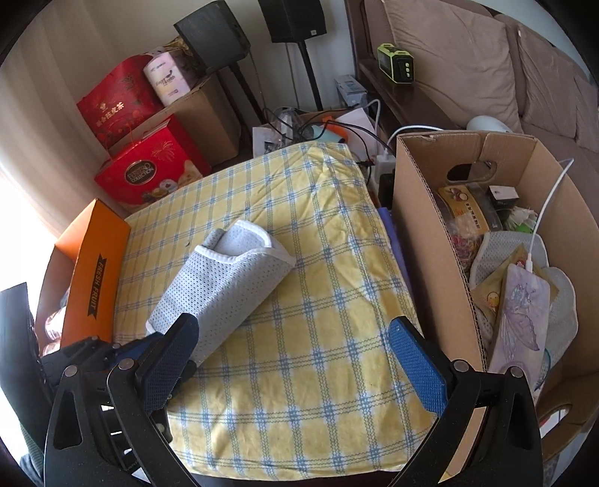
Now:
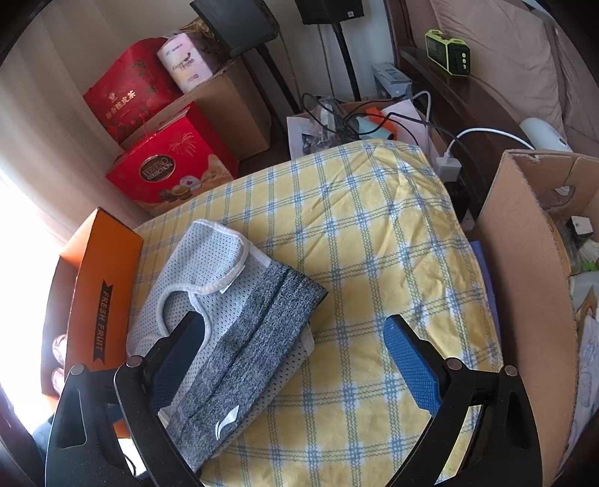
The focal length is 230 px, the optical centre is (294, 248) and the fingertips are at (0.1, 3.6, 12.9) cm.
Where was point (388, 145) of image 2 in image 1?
[320, 145]
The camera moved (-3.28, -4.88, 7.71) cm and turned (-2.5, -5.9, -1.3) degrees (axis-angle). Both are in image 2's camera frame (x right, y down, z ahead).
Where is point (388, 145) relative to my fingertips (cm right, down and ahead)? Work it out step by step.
In image 1: (320, 145)
Lens distortion: too large to triangulate
Depth ≈ 22.9 cm
Right of the camera ≈ 10.9 cm
Down from the camera ≈ -11.9 cm
From the fingertips = (right, down, depth) - fingertips = (10.9, -11.9, 22.9) - (0.1, 3.6, 12.9) = (10.8, -15.5, 10.0) cm
Between the fingers? no
